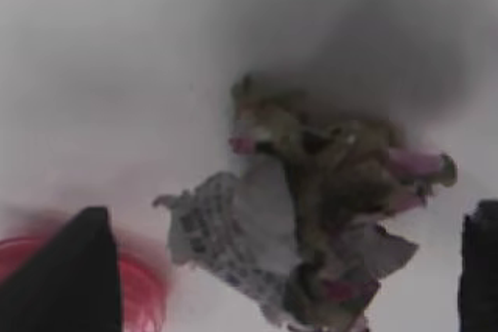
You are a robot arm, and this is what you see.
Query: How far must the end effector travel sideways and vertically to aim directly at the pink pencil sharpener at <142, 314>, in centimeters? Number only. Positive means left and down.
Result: 2.9, 3.6
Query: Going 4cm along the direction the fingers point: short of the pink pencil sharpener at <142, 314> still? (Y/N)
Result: N
